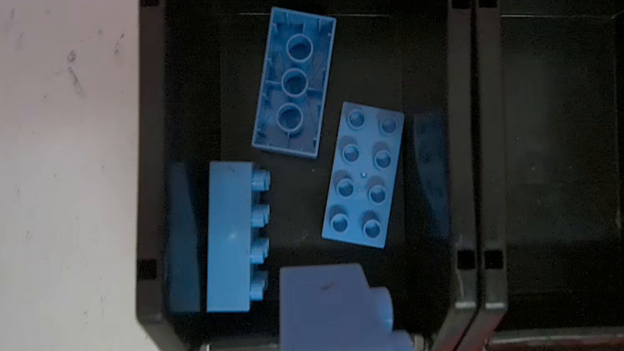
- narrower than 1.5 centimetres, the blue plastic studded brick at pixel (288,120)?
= no
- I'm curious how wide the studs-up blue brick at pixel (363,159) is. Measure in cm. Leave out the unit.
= 3.1
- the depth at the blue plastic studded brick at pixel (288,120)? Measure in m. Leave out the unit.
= 0.210
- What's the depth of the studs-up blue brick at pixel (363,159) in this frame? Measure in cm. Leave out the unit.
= 21.1
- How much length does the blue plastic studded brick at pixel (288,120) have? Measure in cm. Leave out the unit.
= 6.6
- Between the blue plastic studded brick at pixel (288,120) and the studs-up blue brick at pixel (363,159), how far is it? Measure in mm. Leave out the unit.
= 42
